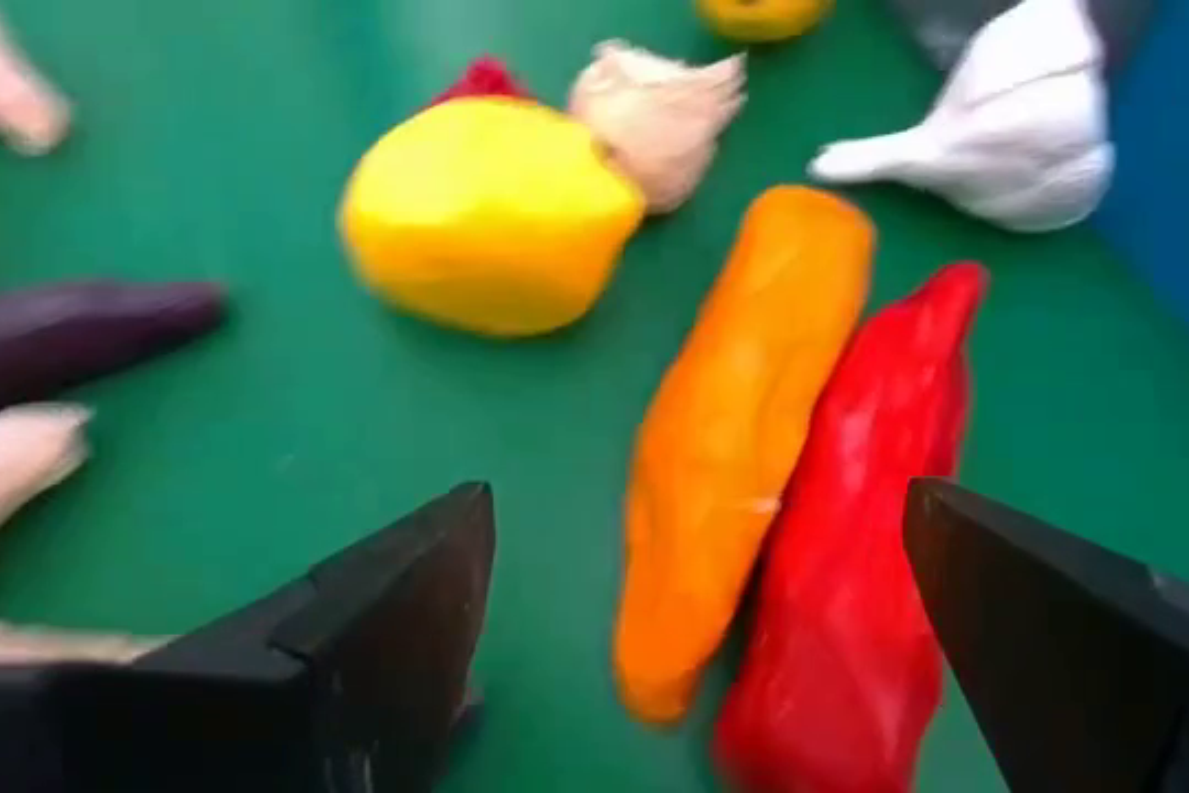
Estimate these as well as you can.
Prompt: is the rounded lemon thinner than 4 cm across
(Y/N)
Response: N.

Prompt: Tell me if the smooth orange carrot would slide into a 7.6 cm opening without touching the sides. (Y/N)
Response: Y.

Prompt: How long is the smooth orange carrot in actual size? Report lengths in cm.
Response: 12.7

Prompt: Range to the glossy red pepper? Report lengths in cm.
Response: 13.9

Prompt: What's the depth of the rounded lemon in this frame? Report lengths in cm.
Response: 15.6

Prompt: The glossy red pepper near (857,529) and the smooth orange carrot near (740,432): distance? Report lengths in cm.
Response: 2.9

